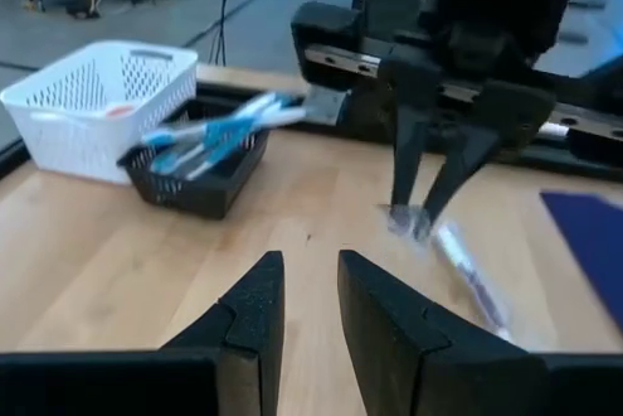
Is the black basket at (204, 197) closer to the image's right edge than to its left edge? Answer in JSON.
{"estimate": "no"}
Suppose the image is cut down the middle and the two halves trade places. Would the part of the black basket at (204, 197) then sit in the right-hand half? Answer in JSON.
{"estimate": "yes"}
